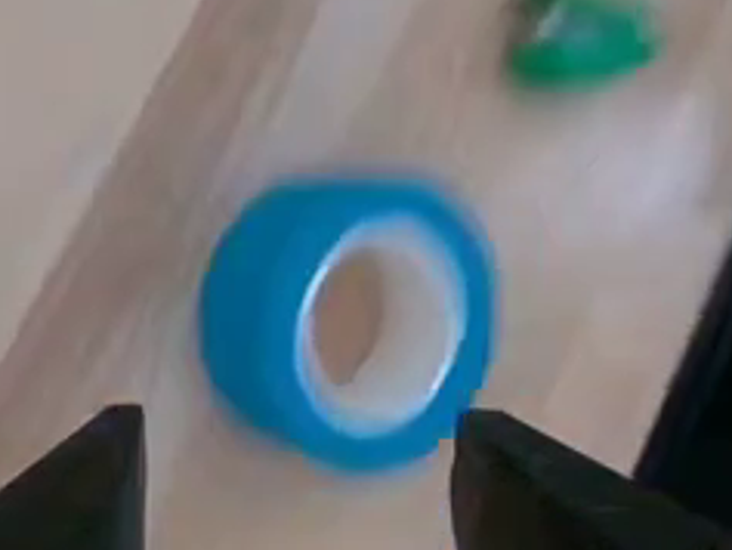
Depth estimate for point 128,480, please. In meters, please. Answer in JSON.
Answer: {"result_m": 0.088}
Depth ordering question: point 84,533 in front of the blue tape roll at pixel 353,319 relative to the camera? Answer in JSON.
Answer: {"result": true}
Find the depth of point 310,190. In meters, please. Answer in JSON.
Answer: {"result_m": 0.211}
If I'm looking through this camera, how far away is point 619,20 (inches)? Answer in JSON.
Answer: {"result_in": 10.1}
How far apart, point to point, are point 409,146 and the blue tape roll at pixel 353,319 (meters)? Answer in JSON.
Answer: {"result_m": 0.045}
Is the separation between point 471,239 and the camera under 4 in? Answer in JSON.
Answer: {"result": false}
